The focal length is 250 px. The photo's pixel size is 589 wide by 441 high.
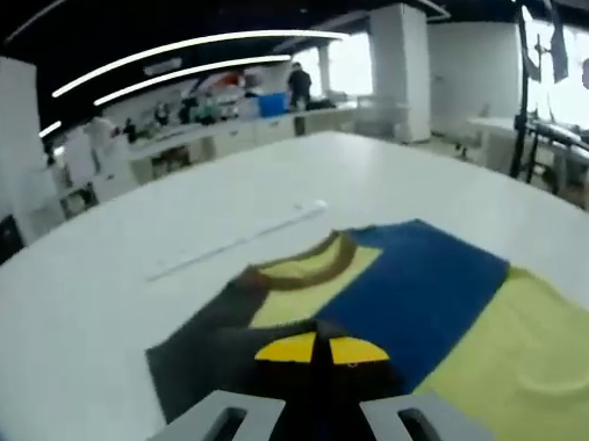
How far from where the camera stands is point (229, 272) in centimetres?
27.8

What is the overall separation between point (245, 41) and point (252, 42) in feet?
0.681

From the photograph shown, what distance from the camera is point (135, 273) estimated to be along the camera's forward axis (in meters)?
0.299

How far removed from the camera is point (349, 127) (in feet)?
8.540

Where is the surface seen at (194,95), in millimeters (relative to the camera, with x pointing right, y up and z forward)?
(-2452, 2987, 5039)

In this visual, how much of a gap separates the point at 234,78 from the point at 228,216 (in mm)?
6151

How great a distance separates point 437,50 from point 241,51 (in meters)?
4.487

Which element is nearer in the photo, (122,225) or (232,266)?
(232,266)

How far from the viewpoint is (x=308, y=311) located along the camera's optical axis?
0.675ft

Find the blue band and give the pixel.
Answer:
(415,295)

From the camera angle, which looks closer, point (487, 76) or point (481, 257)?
point (481, 257)

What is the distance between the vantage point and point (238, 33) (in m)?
3.733

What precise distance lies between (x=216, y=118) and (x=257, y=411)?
5830mm

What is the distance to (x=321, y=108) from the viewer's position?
8.098ft

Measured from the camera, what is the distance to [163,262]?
312 millimetres

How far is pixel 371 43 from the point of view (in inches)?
146.05

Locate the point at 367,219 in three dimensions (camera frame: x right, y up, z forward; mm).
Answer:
(103, 1, 338)

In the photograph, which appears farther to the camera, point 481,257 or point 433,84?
point 433,84
